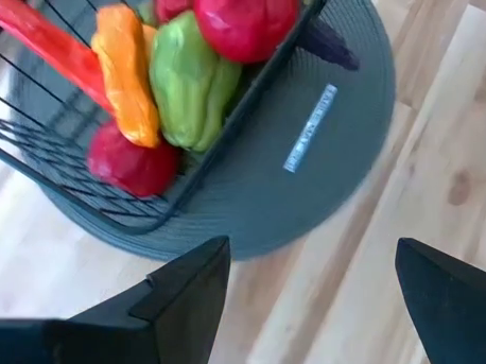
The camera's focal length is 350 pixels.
the basket @ <75, 159> fingertip range (mm) = 297
